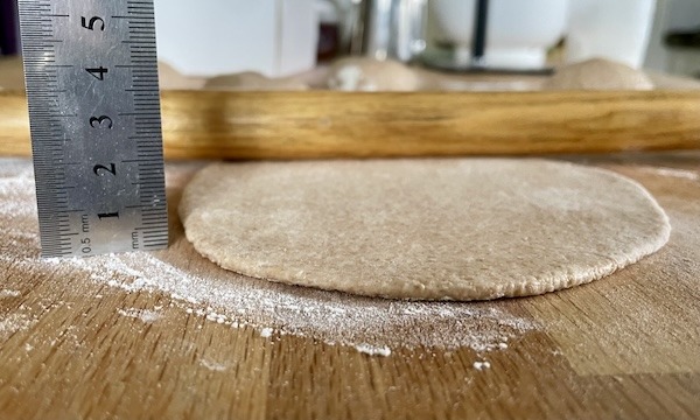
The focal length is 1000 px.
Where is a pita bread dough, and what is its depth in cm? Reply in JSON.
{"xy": [421, 225], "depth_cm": 23.2}
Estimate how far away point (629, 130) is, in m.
0.303
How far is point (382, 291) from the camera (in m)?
0.198
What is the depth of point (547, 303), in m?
0.200
